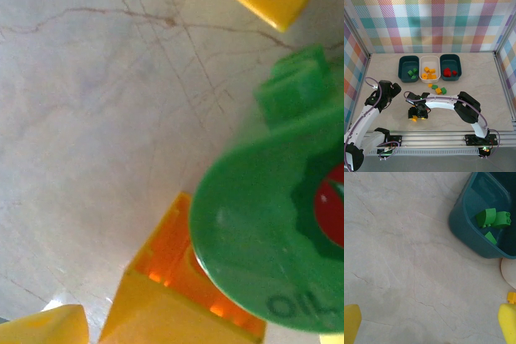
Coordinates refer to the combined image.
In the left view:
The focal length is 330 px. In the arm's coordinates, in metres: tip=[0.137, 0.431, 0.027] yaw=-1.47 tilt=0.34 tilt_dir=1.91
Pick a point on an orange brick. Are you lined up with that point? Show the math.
Orange brick: at (176, 337)
Where the gripper would land: (202, 320)
Offset right in the image ≈ -0.002 m
Offset up in the image ≈ 0.008 m, after correcting for the viewing angle (in raw pixels, the point is below the landing spot)
Image right, in the arm's axes = (cos(yaw), sin(yaw)) = (cos(-1.47), sin(-1.47)) = (0.101, -0.995)
Image up, in the arm's axes = (-sin(yaw), cos(yaw)) = (0.995, 0.101)
Move = offset right * image right + offset up * image up = -0.002 * (0.101, -0.995) + 0.008 * (0.995, 0.101) = (0.008, 0.003) m
New position = tip + move = (0.137, 0.431) + (0.008, 0.003) = (0.145, 0.434) m
Length of the move = sqrt(0.008^2 + 0.003^2) = 0.009 m
Lined up (within 0.02 m)? 0.009 < 0.02, so yes
